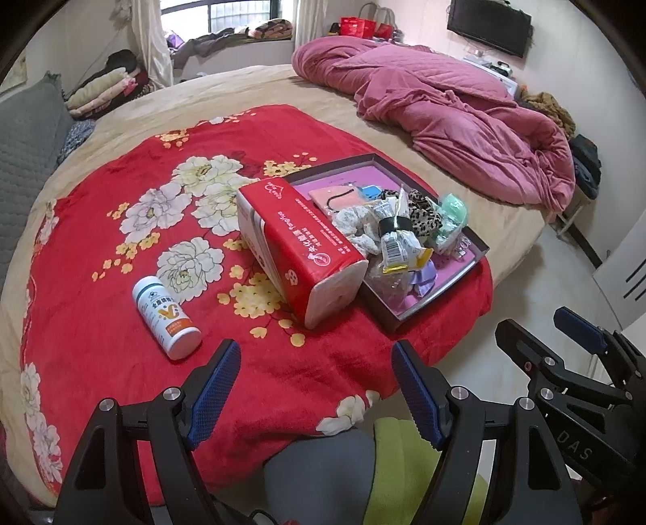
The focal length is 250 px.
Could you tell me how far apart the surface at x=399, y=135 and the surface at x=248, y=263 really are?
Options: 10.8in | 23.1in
23.1in

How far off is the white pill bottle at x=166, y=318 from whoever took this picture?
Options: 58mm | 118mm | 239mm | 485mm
239mm

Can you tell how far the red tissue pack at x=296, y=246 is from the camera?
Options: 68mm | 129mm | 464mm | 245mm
245mm

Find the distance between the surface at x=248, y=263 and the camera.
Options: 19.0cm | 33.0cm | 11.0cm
33.0cm

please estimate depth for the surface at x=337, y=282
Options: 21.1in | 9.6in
9.6in

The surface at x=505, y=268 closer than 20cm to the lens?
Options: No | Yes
No

